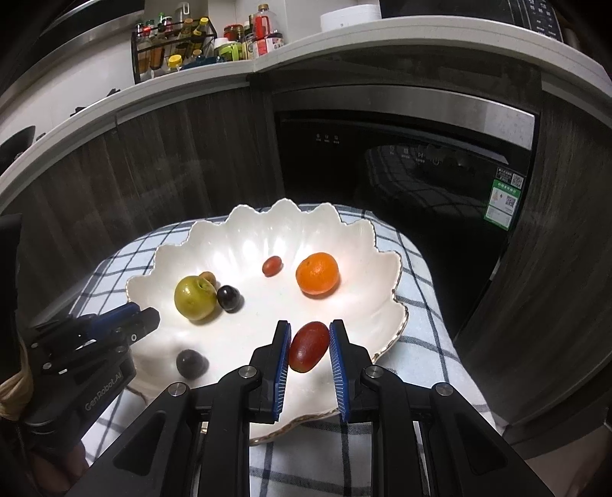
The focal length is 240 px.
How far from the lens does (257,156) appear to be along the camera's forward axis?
2.051ft

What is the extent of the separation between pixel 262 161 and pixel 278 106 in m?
0.181

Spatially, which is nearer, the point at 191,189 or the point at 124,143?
the point at 124,143

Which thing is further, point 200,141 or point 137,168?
point 200,141

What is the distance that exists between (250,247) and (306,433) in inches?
9.36

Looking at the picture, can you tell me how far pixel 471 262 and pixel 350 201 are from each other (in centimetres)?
29.2

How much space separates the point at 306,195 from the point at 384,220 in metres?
0.250

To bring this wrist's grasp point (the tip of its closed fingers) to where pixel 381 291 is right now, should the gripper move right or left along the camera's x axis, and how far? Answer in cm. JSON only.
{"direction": "right", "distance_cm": 6.3}

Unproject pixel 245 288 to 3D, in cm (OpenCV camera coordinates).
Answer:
(-7.8, 2.9, 28.0)

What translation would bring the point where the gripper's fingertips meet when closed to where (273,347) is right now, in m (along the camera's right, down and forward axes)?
(-0.015, -0.002, -0.038)

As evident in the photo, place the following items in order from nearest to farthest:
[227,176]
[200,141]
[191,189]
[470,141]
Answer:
[470,141], [200,141], [191,189], [227,176]

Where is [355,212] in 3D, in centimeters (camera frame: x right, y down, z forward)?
(8.1, -8.9, 39.2)

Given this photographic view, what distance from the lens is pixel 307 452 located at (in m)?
0.137

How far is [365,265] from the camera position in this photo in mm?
234

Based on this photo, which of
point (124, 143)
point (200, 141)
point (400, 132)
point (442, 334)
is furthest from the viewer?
point (200, 141)

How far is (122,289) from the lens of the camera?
0.298 m

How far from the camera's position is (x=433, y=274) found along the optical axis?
417 mm

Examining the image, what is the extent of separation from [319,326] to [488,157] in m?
0.318

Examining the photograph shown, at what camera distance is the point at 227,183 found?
60.6 cm

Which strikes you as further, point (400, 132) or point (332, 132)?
point (332, 132)

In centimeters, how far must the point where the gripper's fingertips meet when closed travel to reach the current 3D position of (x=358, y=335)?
8.0

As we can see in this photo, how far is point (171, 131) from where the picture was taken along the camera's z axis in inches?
16.96

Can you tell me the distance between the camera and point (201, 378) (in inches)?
7.31

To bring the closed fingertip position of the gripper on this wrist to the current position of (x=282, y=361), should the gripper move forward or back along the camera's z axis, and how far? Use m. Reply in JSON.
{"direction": "back", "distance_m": 0.045}

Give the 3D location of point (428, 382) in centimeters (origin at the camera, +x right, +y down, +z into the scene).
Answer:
(10.0, 10.0, 16.1)

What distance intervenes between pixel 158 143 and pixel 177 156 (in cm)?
6.5

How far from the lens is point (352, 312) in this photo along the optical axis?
0.724 feet
